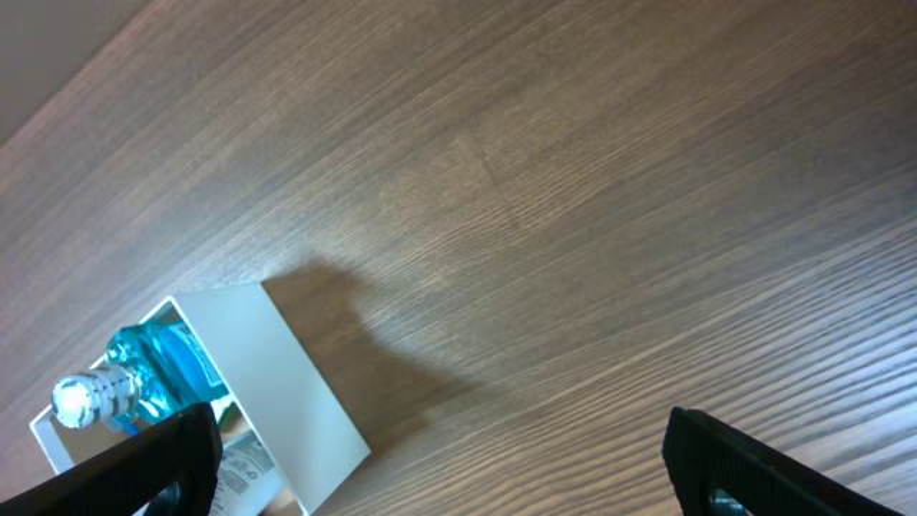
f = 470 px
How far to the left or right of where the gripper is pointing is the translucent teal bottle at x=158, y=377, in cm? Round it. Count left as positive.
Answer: +20
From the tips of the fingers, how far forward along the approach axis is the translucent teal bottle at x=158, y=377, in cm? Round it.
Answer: 17
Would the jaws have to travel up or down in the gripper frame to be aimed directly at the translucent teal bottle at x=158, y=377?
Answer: down
